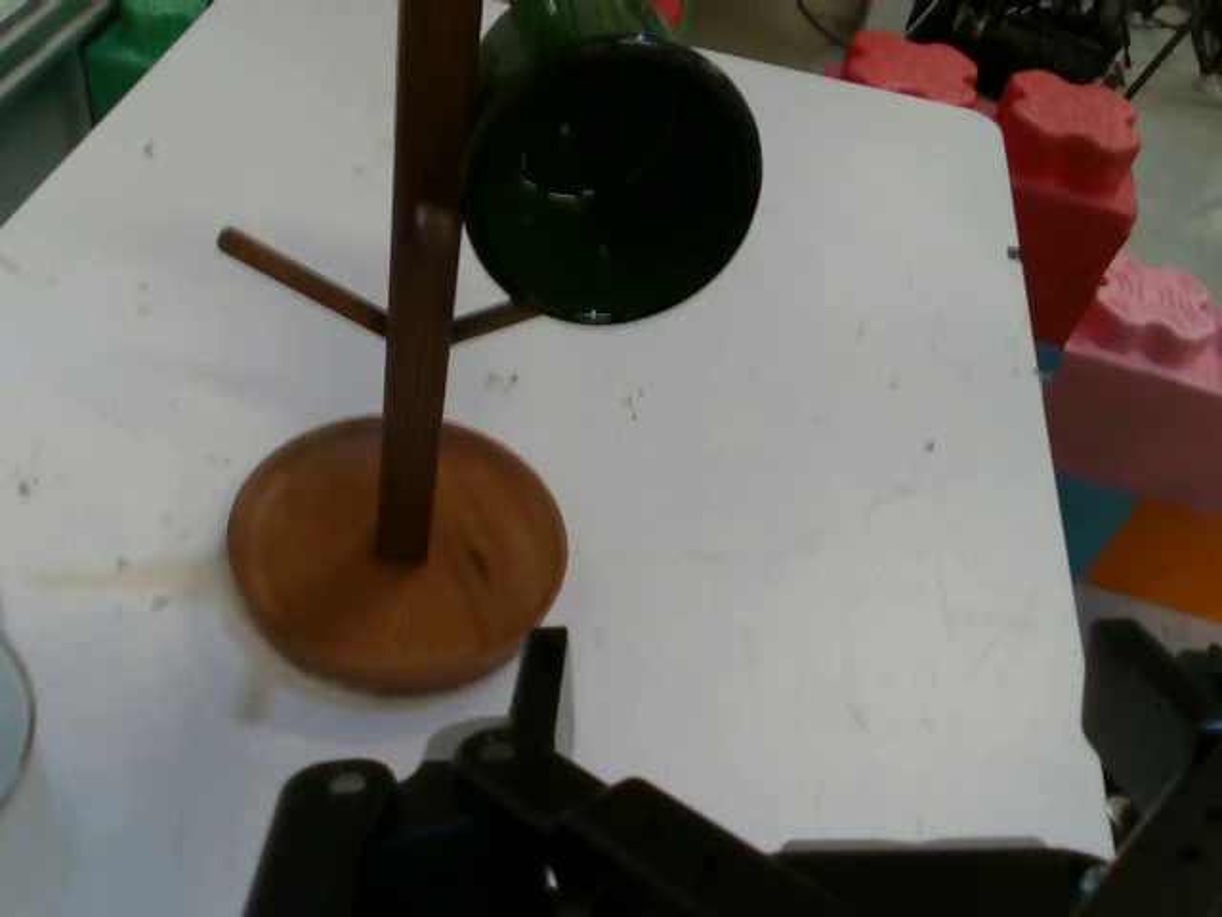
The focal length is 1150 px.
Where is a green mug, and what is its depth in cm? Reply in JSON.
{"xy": [617, 163], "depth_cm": 42.0}
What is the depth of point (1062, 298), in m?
1.106
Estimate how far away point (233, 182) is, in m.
0.711
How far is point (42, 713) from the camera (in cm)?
45.2
